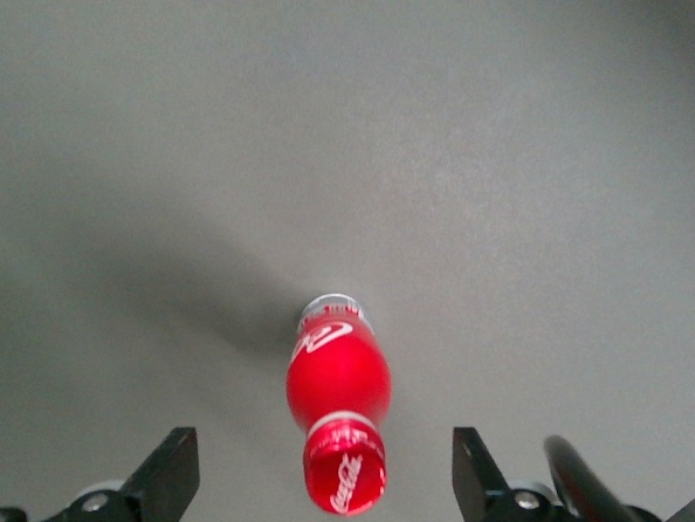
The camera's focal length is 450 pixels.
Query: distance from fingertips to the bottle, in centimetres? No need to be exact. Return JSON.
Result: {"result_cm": 2}
